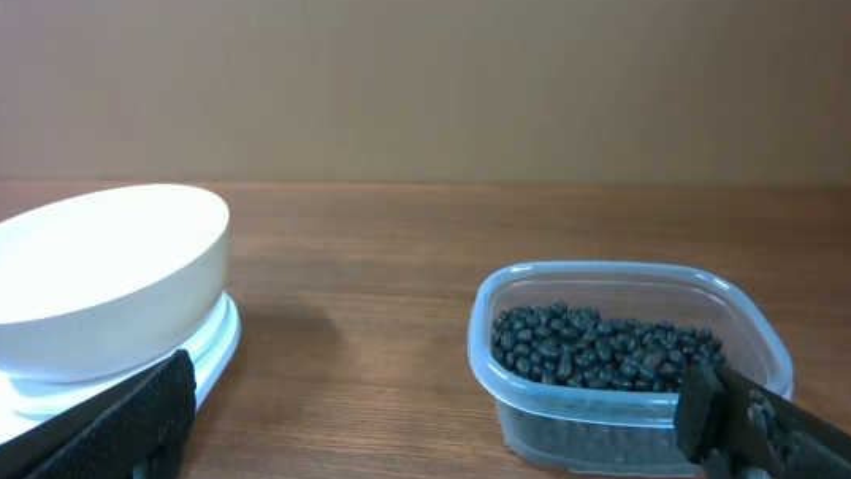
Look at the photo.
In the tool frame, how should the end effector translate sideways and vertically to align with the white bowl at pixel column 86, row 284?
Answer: Left: 264 millimetres, then down: 142 millimetres
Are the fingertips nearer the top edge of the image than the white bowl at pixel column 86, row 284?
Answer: Nope
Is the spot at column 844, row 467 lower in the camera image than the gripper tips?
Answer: Yep
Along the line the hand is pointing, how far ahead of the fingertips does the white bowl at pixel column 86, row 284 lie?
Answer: Roughly 239 millimetres
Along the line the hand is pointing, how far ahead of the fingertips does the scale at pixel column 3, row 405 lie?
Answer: Roughly 156 millimetres
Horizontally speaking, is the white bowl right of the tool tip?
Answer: Nope
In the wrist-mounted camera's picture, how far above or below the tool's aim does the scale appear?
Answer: Down: 174 millimetres
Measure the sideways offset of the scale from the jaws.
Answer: Left: 270 millimetres
